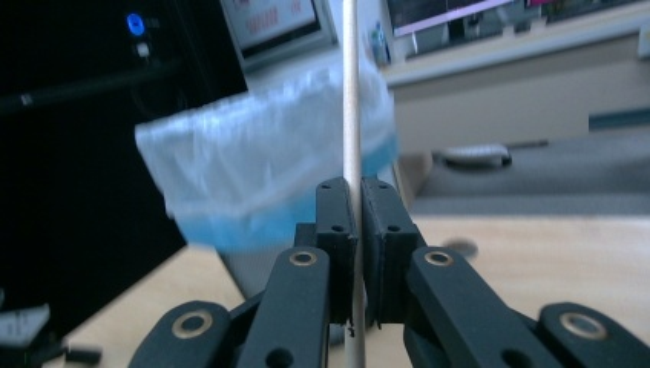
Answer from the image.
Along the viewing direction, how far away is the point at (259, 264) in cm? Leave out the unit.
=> 33.4
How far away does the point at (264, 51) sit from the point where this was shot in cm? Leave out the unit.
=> 173.2
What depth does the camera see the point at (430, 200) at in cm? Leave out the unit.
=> 182.2
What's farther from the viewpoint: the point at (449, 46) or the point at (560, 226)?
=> point at (449, 46)
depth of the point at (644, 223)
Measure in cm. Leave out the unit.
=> 40.9
